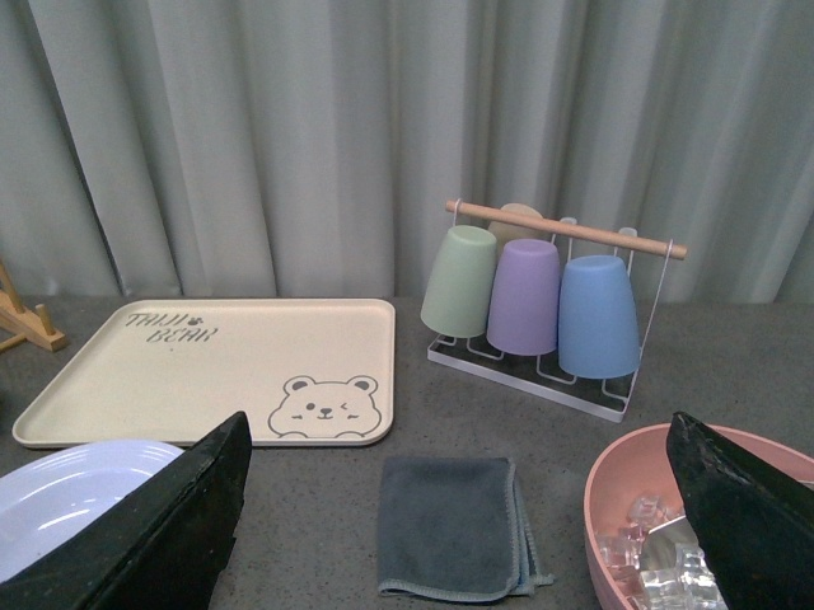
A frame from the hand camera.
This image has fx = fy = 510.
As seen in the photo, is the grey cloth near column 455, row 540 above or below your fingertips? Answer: Below.
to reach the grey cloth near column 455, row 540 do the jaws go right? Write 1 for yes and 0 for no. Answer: 1
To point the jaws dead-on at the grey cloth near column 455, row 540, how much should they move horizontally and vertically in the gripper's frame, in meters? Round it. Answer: Right 0.03 m, down 0.28 m.
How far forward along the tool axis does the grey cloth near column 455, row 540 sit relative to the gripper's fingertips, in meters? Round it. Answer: Approx. 0.17 m.
